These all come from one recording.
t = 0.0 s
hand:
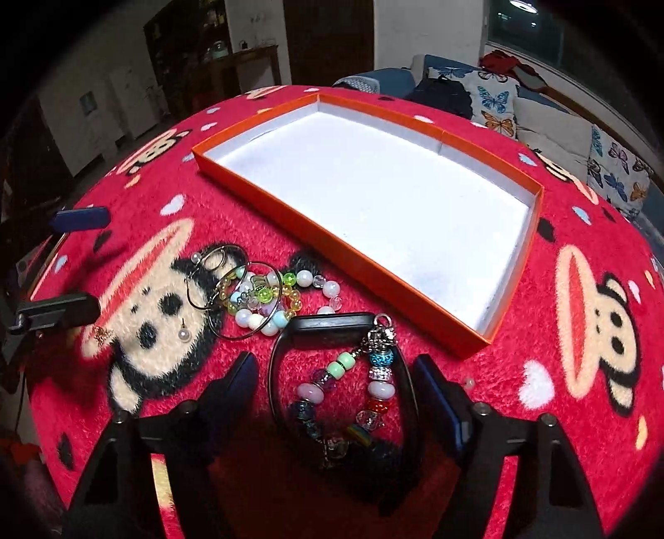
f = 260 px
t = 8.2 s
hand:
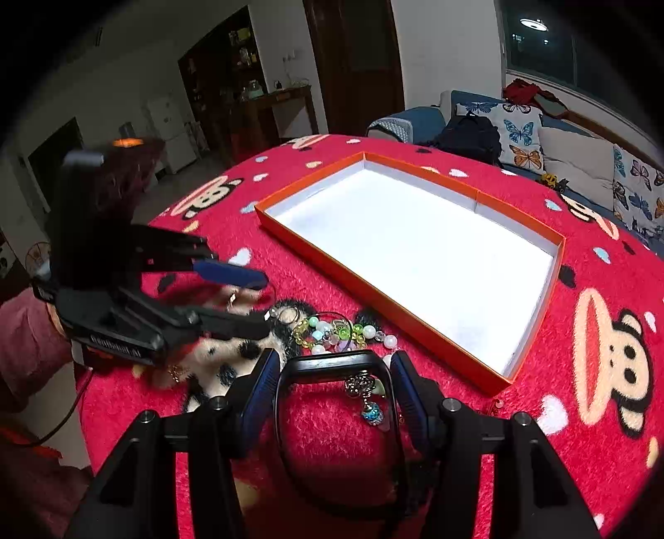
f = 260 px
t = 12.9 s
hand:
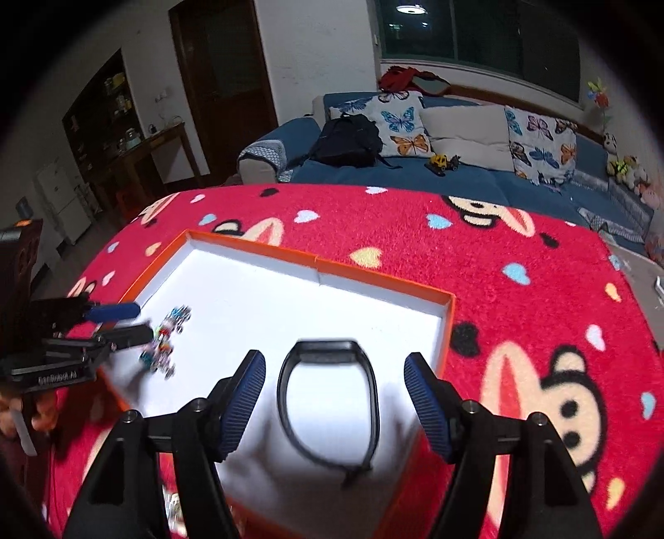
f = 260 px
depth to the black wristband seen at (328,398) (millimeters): 164
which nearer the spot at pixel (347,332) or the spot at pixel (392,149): spot at pixel (347,332)
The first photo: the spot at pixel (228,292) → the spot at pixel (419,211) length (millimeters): 149
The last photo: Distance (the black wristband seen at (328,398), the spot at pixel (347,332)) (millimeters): 55
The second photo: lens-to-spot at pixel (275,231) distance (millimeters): 273
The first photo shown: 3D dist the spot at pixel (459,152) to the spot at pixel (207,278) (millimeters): 258
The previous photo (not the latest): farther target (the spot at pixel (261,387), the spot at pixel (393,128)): spot at pixel (393,128)
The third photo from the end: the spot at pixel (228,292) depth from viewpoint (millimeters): 148
